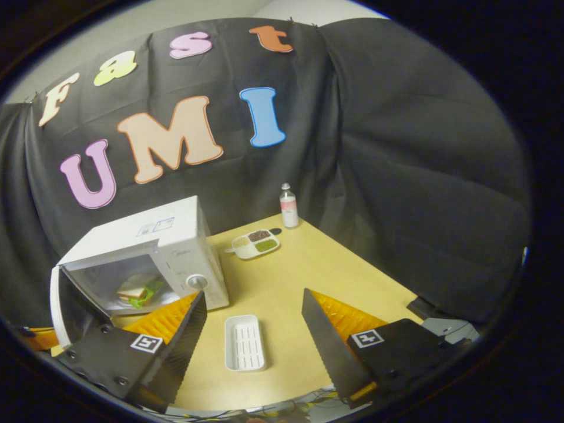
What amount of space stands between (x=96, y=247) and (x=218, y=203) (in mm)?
526

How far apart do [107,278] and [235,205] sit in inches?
24.05

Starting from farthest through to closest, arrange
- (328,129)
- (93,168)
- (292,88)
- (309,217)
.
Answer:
(309,217), (328,129), (292,88), (93,168)

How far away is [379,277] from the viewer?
41.8cm

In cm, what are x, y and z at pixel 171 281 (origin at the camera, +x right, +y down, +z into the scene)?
(-22.1, 16.5, 31.5)

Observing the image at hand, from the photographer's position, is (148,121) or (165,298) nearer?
(165,298)

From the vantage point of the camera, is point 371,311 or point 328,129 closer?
point 371,311

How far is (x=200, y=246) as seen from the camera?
316mm

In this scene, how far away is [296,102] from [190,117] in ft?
1.56

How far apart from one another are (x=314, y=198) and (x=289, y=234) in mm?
349

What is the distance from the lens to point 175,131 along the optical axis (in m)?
0.57

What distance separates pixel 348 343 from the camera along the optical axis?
6.7 centimetres

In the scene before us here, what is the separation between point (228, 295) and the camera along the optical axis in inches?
16.75

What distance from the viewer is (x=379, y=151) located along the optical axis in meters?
0.74

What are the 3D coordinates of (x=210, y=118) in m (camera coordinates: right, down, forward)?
(-0.259, -0.410, 0.609)

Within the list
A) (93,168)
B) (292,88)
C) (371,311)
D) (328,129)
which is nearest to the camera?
(371,311)

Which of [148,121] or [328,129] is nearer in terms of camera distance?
[148,121]

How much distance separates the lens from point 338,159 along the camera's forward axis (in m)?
0.95

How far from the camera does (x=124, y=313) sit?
0.31 meters

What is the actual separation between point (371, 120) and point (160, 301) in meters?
1.09

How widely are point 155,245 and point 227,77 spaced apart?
755mm

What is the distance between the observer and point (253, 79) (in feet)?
2.00

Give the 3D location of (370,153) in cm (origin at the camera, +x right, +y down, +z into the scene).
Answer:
(42.7, -30.7, 78.2)
